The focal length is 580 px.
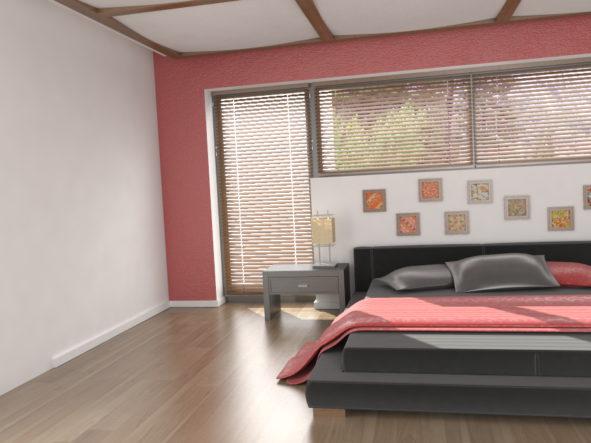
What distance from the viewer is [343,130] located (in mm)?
5496

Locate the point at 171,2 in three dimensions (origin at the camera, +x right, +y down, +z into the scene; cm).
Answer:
(-80, -142, 373)

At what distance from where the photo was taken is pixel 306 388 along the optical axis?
2.85 meters

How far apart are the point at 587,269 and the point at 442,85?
6.65 ft

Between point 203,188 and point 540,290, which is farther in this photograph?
point 203,188

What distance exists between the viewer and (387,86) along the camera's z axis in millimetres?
5329

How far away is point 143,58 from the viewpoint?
5.36m

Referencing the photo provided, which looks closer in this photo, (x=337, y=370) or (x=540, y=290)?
(x=337, y=370)

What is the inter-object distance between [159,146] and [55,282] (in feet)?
6.81

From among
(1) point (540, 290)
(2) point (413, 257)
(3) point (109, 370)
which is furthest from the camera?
(2) point (413, 257)

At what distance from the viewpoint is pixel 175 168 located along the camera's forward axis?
221 inches

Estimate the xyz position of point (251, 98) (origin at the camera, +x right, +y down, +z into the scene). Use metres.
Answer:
(-0.43, -1.20, 5.61)

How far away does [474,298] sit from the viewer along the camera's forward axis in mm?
3820

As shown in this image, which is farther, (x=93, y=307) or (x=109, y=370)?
(x=93, y=307)

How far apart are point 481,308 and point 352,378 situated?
106cm

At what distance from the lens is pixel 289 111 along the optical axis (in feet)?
18.1

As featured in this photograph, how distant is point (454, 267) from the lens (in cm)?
445

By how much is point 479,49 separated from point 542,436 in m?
3.46

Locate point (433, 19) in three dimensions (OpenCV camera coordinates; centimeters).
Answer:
(103, -151, 435)

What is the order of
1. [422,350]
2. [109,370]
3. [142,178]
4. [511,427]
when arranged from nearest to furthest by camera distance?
1. [511,427]
2. [422,350]
3. [109,370]
4. [142,178]

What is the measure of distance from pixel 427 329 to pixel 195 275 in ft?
9.88

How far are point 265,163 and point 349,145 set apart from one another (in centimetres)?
83

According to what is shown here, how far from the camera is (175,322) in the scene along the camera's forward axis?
16.5 ft
